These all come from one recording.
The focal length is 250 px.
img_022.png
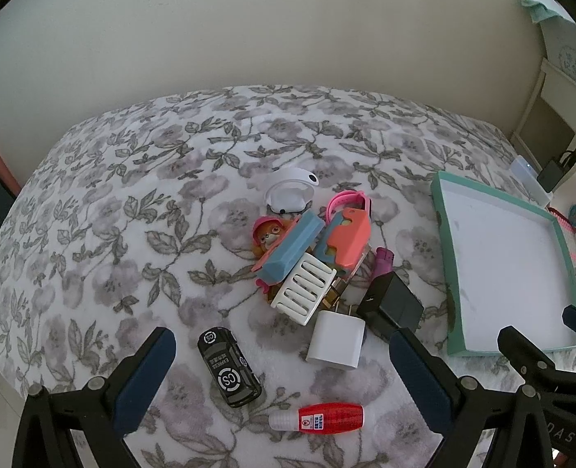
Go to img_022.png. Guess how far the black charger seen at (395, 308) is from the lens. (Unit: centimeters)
I'd say 18.6 centimeters.
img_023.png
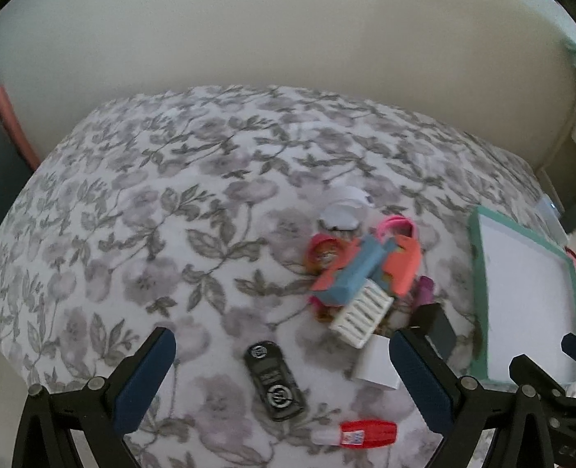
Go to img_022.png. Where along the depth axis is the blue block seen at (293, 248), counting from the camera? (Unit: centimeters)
19.4 centimeters from the camera.
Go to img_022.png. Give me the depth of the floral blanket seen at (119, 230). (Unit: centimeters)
It's about 28.8 centimeters away.
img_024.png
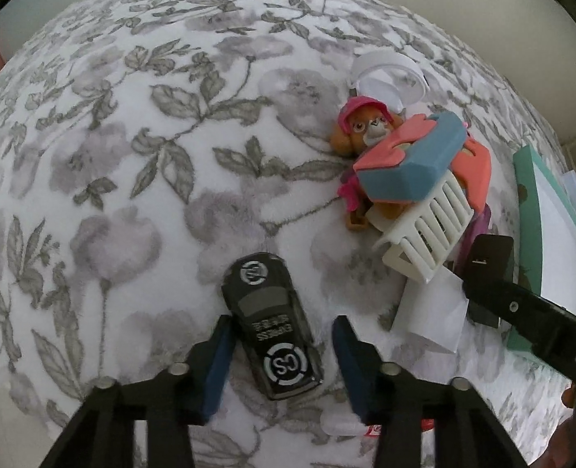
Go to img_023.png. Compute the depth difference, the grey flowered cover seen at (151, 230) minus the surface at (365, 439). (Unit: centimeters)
Just about 13.6 centimeters.
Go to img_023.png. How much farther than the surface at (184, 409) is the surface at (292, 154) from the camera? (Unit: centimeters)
About 18.7 centimeters.
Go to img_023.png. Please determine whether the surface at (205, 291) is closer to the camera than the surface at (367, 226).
Yep
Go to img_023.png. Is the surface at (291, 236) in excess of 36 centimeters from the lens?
Nope
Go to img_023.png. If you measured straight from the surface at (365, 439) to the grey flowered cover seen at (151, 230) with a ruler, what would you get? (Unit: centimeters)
32.6 centimeters or so.
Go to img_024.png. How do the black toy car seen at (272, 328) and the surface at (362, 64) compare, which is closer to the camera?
the black toy car seen at (272, 328)
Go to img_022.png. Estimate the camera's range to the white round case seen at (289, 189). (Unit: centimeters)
Maybe 27.2 centimeters.
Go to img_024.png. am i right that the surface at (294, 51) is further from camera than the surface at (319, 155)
Yep
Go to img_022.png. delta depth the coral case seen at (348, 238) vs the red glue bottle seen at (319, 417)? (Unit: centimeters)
Estimated 6.5 centimeters.
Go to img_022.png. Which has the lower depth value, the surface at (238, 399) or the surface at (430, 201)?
That's the surface at (238, 399).
